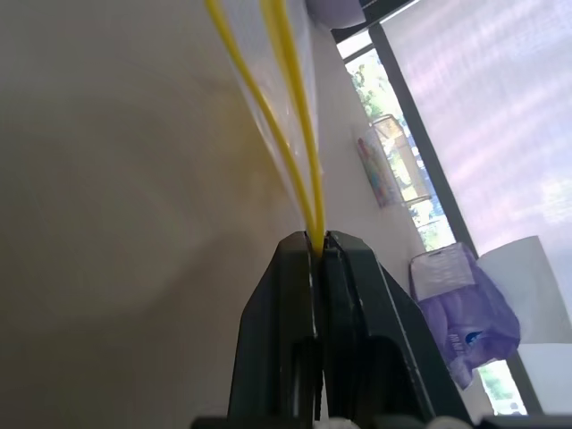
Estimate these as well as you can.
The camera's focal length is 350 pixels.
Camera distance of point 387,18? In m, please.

approx. 0.757 m

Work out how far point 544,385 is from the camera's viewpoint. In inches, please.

approx. 26.7 in

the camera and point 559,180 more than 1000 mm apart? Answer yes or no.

no

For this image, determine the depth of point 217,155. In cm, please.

approx. 13.0 cm

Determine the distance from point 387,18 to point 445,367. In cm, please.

approx. 85.3 cm

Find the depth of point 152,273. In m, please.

approx. 0.085 m

